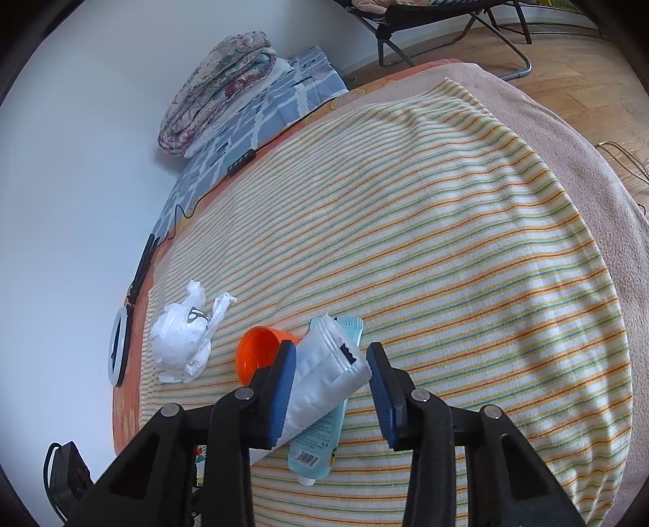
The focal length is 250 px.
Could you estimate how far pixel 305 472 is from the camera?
0.110 metres

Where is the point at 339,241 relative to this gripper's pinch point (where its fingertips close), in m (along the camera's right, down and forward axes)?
(0.008, -0.066, 0.051)

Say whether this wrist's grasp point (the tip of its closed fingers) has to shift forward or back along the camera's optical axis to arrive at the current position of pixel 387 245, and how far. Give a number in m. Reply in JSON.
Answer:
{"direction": "forward", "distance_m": 0.028}

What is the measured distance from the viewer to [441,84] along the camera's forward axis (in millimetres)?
187

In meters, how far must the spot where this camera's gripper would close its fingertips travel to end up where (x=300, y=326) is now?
0.047

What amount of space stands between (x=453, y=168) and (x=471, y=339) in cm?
11.8

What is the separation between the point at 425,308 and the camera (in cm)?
13.0

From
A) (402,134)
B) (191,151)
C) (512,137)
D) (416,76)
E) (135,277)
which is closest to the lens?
(512,137)

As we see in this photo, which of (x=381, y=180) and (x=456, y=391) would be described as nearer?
(x=456, y=391)

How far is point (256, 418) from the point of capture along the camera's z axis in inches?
2.68

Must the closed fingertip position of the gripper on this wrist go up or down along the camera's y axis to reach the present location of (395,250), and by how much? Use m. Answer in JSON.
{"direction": "up", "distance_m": 0.056}

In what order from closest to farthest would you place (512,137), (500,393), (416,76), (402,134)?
(500,393), (512,137), (402,134), (416,76)

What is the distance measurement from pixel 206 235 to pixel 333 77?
468 mm

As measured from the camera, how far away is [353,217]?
0.181 meters

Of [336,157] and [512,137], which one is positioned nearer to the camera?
[512,137]

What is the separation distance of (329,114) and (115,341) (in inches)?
33.89

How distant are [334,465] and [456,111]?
11.47 inches

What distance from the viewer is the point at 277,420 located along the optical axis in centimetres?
7.2

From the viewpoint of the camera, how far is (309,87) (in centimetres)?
49.1

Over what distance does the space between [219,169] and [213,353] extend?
558mm

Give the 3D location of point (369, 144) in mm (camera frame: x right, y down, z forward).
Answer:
(40, -127, 203)

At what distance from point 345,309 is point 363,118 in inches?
8.02

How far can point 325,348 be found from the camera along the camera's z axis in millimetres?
110

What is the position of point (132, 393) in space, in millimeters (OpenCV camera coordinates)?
(-438, 252, 394)

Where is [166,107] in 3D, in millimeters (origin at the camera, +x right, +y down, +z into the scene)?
(-1085, -1184, 1112)

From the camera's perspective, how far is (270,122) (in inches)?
20.23

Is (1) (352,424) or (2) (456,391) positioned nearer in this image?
(2) (456,391)
